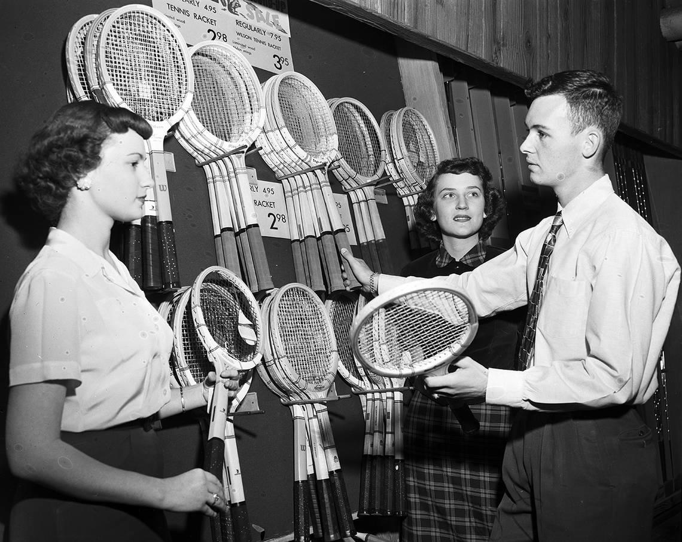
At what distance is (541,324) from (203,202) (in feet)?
4.51

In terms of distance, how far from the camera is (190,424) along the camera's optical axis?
8.43 ft

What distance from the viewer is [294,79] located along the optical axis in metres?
3.19

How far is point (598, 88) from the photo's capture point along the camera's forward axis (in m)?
2.27

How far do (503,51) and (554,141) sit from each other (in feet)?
4.51

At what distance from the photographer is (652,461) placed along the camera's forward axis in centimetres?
205

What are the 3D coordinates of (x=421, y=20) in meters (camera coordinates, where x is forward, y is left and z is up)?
(2.98, -0.33, 1.01)

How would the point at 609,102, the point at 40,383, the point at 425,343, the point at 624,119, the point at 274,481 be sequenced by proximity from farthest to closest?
the point at 624,119
the point at 274,481
the point at 609,102
the point at 425,343
the point at 40,383

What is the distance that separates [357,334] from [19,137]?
1.32 m

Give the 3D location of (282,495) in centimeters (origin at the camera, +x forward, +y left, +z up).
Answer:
(288, 23, -88)

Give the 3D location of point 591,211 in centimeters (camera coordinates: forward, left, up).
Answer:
(217, -74, 18)

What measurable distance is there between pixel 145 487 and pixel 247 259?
50.8 inches

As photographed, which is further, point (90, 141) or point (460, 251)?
point (460, 251)

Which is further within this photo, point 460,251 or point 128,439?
point 460,251

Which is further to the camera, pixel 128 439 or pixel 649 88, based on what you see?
pixel 649 88

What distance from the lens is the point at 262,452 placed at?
112 inches

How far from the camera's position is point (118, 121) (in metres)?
1.80

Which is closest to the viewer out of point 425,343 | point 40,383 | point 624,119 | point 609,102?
point 40,383

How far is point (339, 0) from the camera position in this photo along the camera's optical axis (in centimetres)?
263

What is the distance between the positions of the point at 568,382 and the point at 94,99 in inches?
64.9

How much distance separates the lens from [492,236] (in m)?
3.93

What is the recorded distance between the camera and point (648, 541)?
6.73 feet

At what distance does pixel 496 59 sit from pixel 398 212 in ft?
2.87
